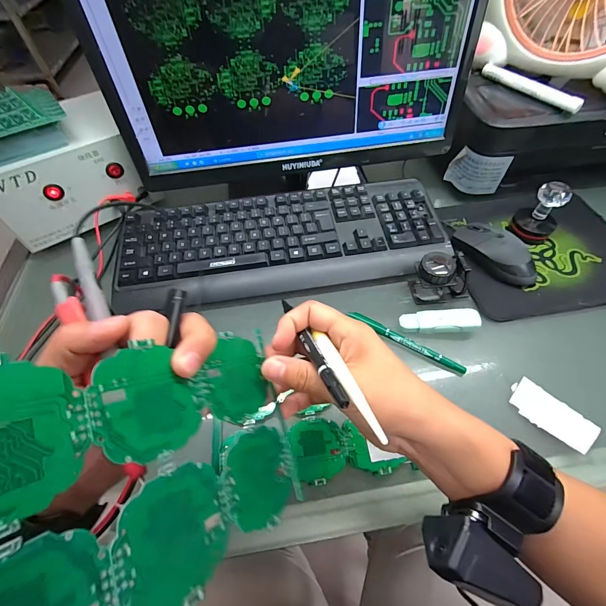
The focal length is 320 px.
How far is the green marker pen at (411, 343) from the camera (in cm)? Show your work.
Edge pixels: (347, 312), (465, 373)
Physical size across the view ≈ 15.0 cm
Size in pixels = sqrt((465 - 347)^2 + (373 - 312)^2) = 133 px
Distance from the camera = focal length * physical size / size in pixels = 320 * 15.0 / 133 = 36.1 cm
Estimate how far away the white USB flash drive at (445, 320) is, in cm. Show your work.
Edge pixels: (399, 323), (481, 319)
Physical size across the view ≈ 9.5 cm
Size in pixels = sqrt((481 - 399)^2 + (323 - 319)^2) = 82 px
Distance from the camera = focal length * physical size / size in pixels = 320 * 9.5 / 82 = 37.1 cm
